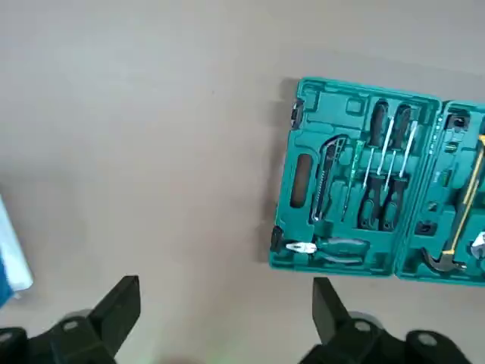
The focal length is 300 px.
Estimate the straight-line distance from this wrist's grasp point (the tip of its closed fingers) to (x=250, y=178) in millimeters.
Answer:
398

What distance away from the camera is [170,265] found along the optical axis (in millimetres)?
582

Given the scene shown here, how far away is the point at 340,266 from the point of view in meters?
0.583

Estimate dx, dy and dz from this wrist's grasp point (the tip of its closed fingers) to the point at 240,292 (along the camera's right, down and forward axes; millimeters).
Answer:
(0, 169, 452)

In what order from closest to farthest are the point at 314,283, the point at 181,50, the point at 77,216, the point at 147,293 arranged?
the point at 314,283 → the point at 181,50 → the point at 77,216 → the point at 147,293

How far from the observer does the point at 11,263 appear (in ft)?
1.787

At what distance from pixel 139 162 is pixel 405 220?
0.508 m

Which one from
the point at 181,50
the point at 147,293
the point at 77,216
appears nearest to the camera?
the point at 181,50

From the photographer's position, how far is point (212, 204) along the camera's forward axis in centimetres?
55.6

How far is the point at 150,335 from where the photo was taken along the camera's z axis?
621 millimetres

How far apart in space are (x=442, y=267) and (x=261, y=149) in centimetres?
44.1

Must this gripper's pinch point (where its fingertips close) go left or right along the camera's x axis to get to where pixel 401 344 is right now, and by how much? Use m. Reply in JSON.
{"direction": "right", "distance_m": 0.060}

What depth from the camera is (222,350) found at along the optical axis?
64.2 cm

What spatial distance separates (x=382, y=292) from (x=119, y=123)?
2.061 feet

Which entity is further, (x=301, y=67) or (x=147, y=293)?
(x=147, y=293)

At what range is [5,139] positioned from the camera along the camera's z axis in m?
0.503

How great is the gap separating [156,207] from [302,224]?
0.900ft

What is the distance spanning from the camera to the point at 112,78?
0.489m

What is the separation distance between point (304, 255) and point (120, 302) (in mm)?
488

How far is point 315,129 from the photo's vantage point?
510 millimetres

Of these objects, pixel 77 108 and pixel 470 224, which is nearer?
pixel 77 108

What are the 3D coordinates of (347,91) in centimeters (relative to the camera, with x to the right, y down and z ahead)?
(17.6, -16.1, 49.8)

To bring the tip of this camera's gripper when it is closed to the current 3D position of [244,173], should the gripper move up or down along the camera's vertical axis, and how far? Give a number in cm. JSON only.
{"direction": "up", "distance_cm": 7.5}

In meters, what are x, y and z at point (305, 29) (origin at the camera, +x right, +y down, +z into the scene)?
(0.104, -0.261, 0.489)

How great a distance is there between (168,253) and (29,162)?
0.296 meters

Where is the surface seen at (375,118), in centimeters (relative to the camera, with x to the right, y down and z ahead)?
(23.0, -11.8, 51.2)

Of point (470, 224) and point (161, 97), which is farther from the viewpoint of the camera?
point (470, 224)
